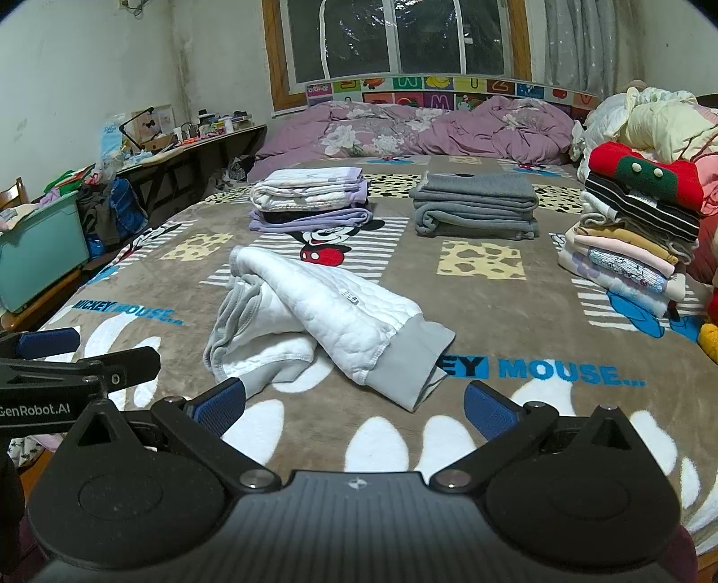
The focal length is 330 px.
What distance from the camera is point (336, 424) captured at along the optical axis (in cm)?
28.9

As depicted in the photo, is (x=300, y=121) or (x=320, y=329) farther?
(x=300, y=121)

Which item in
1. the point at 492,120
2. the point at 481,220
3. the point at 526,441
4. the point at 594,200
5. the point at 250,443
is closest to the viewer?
the point at 526,441

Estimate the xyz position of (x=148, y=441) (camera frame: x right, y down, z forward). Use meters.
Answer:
(-0.059, 0.040, 0.076)

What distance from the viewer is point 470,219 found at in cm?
56.4

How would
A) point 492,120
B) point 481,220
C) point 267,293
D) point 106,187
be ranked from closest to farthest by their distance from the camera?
point 267,293
point 481,220
point 106,187
point 492,120

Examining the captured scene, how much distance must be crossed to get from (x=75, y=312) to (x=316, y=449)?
57.8 cm

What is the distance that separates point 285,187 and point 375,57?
4.608 ft

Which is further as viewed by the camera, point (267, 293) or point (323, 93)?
point (323, 93)

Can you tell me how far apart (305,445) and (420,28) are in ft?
6.371

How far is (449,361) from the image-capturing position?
0.336m

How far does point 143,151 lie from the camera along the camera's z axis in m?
1.234

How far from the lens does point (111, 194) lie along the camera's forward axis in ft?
3.420

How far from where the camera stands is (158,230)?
84.2 cm

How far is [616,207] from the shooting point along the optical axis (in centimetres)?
34.7

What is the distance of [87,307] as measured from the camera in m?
0.497

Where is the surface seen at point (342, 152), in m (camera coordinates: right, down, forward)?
(-0.060, -0.702, 1.444)

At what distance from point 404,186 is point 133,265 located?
75.3cm

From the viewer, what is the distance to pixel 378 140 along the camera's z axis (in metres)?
1.395

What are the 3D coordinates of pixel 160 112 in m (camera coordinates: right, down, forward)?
(-1.256, -1.232, 1.626)

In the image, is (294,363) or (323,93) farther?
(323,93)

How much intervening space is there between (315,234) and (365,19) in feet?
5.230

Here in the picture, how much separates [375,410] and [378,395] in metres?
0.017
